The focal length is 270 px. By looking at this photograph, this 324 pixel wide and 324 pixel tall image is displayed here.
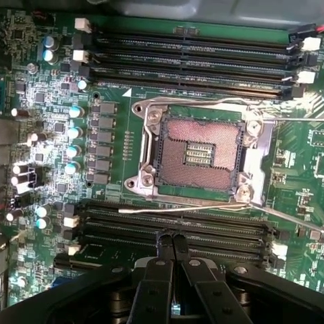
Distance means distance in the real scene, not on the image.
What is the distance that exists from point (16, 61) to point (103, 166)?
0.337 feet

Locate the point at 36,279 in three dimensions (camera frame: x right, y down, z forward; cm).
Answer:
(-10.3, 9.7, 21.3)

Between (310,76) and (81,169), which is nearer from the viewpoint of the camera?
(310,76)

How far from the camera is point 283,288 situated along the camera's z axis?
8.8 cm

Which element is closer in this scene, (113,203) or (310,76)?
(310,76)

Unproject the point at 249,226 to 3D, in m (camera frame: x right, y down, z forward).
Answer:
(0.064, 0.047, 0.195)

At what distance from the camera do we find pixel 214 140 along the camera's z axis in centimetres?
19.1

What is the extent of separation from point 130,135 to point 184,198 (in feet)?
0.201

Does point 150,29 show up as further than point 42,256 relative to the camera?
No

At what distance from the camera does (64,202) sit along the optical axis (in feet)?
0.671

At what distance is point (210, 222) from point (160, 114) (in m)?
0.086

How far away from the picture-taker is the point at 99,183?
0.201m

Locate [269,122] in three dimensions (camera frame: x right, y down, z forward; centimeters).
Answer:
(7.0, -2.6, 17.6)

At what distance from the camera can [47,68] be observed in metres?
0.194

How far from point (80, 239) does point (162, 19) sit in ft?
0.564

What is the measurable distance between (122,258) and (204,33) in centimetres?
16.7

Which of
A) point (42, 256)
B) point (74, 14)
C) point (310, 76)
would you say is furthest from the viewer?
point (42, 256)

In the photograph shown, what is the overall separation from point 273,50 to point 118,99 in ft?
0.363

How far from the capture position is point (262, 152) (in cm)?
18.0

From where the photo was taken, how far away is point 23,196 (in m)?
0.197

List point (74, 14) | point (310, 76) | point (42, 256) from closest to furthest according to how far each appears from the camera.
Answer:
point (310, 76)
point (74, 14)
point (42, 256)

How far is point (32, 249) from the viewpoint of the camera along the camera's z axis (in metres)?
0.210

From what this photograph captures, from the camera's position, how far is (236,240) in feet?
0.644
